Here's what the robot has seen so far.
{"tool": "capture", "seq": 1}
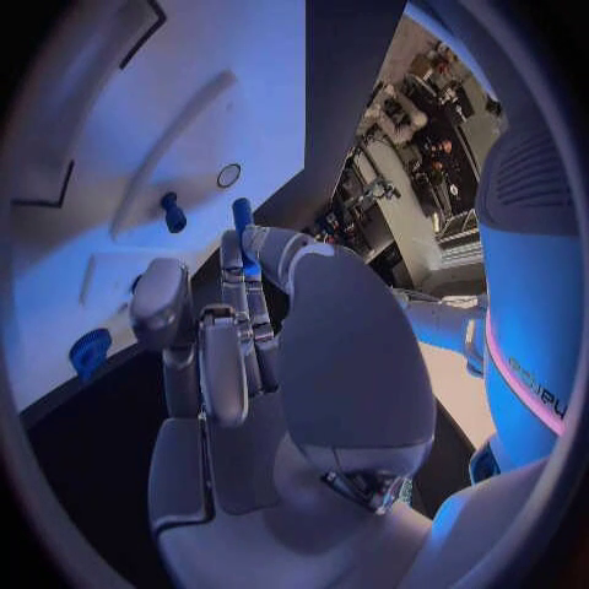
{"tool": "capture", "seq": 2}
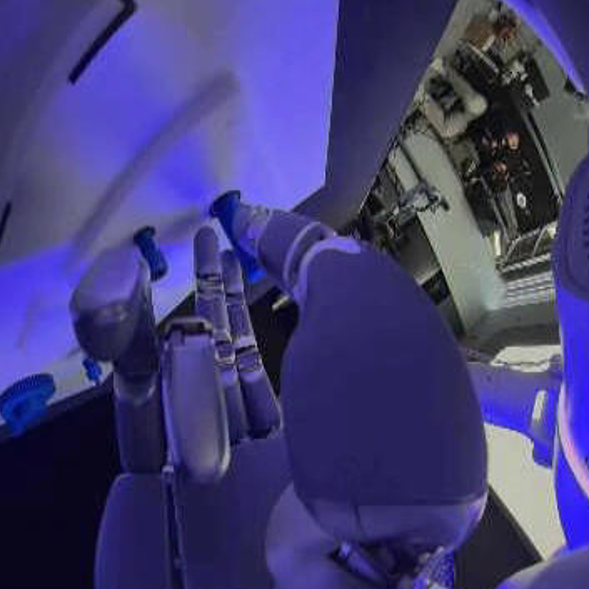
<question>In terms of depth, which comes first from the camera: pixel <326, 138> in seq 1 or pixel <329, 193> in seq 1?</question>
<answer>pixel <326, 138> in seq 1</answer>
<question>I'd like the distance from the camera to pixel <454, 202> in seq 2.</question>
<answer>227.9 centimetres</answer>
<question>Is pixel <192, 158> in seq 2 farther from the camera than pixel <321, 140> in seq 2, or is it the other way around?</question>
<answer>pixel <321, 140> in seq 2</answer>
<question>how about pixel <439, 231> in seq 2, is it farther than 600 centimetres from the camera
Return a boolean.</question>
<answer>false</answer>
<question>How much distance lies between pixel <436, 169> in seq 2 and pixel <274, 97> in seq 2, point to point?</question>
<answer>302.0 centimetres</answer>
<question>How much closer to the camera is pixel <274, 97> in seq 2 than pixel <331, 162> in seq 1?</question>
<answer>16.6 centimetres</answer>
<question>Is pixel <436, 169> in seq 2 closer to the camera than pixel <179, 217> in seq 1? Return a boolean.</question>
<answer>false</answer>
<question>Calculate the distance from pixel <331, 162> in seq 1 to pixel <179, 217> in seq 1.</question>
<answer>26.7 centimetres</answer>
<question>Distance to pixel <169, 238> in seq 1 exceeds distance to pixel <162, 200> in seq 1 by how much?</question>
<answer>4.0 centimetres</answer>
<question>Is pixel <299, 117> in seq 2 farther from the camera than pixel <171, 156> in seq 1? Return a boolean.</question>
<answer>true</answer>
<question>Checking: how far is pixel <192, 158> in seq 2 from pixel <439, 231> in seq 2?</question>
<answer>309.4 centimetres</answer>
